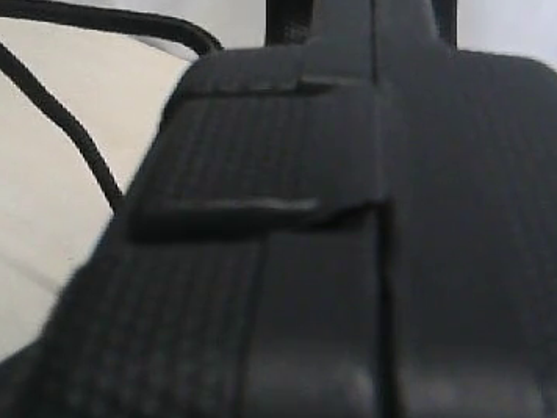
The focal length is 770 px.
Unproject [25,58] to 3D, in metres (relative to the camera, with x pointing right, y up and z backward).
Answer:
(-0.187, 0.112, -0.585)

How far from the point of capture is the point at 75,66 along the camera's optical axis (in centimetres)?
59.0

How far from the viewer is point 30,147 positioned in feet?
1.58

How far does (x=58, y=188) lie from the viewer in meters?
0.45

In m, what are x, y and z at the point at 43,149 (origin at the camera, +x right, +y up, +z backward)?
(-0.142, 0.037, -0.484)

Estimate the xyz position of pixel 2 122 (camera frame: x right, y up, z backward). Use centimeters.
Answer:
(-17.3, 5.5, -50.2)

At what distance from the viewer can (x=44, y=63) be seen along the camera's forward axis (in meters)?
0.58

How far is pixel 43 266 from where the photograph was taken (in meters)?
0.39

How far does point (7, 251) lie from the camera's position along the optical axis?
0.40m

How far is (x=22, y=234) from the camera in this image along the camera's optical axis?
41.3cm

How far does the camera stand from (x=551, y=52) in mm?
484

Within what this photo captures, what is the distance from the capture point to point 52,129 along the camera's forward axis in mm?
506
